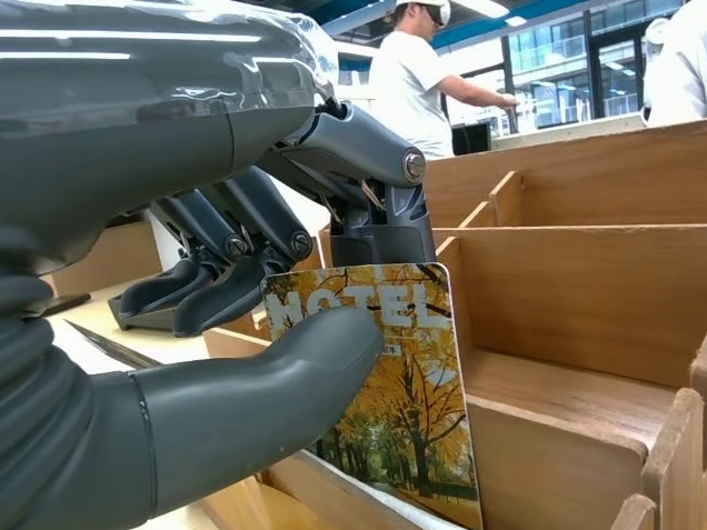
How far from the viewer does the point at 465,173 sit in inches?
10.12

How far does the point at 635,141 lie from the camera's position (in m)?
0.191

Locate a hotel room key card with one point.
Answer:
(391, 389)

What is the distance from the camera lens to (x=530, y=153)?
0.744 feet

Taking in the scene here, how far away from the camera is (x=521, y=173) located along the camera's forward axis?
0.765 feet

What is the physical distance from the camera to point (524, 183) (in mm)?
234
